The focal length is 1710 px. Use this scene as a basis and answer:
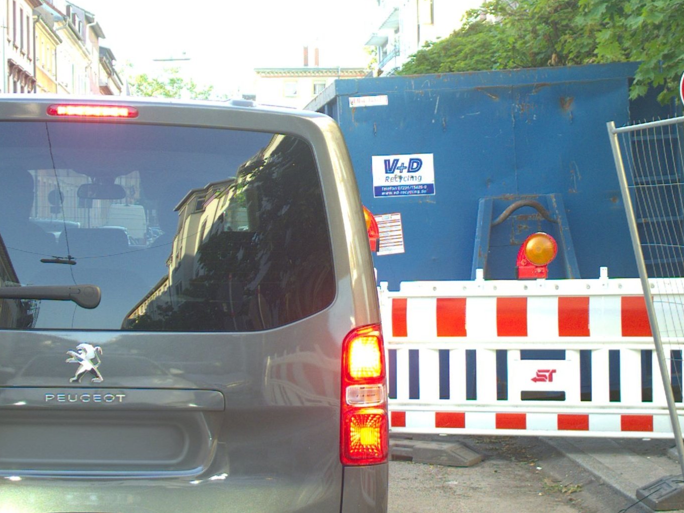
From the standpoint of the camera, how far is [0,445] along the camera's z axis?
4750mm

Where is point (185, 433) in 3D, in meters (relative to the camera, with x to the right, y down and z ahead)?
(-0.44, 0.50, 4.85)

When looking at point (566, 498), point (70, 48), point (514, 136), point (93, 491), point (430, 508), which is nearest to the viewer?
point (93, 491)

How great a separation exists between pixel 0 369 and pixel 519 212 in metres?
7.98

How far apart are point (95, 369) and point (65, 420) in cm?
24

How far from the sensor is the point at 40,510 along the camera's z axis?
4750 millimetres

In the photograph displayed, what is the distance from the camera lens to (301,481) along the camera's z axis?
4867 mm

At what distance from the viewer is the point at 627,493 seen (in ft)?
31.4

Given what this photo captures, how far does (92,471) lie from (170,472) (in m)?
0.22

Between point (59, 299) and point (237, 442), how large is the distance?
0.65 meters

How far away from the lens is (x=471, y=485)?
1036 cm

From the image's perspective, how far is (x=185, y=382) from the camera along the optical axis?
482cm

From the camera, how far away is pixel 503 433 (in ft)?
35.7

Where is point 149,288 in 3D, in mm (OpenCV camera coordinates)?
(-547, 91, 4856)

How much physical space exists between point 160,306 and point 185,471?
47cm

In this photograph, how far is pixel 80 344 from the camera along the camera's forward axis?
4804 mm

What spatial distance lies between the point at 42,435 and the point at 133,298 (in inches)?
17.8

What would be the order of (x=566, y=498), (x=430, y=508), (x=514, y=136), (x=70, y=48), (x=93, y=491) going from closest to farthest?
(x=93, y=491)
(x=430, y=508)
(x=566, y=498)
(x=514, y=136)
(x=70, y=48)

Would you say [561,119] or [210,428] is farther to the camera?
[561,119]

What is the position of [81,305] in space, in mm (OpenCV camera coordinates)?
(-718, 134, 4710)

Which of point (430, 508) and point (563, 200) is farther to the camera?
point (563, 200)

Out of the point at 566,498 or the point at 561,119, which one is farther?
the point at 561,119

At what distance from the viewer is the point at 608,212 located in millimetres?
12479
